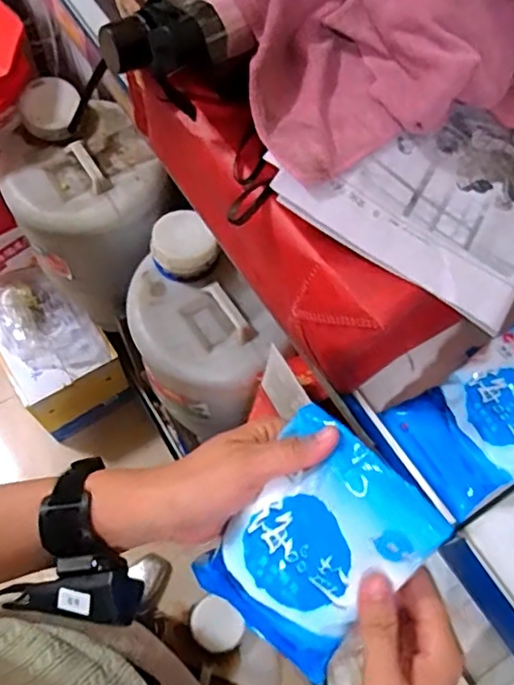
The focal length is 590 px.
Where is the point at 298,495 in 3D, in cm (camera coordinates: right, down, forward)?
(2.5, 9.3, 35.0)

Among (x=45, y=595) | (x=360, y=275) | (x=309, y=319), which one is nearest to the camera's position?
(x=45, y=595)

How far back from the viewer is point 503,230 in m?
0.449

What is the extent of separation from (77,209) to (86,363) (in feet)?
1.727

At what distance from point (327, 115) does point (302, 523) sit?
295 millimetres

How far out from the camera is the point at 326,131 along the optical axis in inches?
17.37

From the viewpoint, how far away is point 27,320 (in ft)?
4.327

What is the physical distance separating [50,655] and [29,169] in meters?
0.779

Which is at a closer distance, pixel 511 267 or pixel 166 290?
pixel 511 267

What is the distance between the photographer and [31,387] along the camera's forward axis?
132.1 cm

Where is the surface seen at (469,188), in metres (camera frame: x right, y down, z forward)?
(0.165, -0.119, 0.461)

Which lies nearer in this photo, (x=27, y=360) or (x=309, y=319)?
(x=309, y=319)

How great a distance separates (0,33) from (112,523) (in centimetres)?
85.6

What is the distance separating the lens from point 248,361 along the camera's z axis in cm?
83.4

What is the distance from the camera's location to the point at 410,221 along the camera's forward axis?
44.3 centimetres

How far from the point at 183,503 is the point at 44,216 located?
0.691 metres

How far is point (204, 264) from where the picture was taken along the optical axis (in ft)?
2.788

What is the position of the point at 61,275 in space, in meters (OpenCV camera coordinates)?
(-0.342, -0.116, 1.037)

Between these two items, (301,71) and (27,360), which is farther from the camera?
(27,360)

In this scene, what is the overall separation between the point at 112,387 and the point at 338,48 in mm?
1112

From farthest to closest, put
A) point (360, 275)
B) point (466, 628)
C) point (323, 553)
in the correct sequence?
point (466, 628) > point (360, 275) > point (323, 553)

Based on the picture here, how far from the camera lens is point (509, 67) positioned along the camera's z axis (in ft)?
1.589

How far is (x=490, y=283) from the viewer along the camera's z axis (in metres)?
0.431
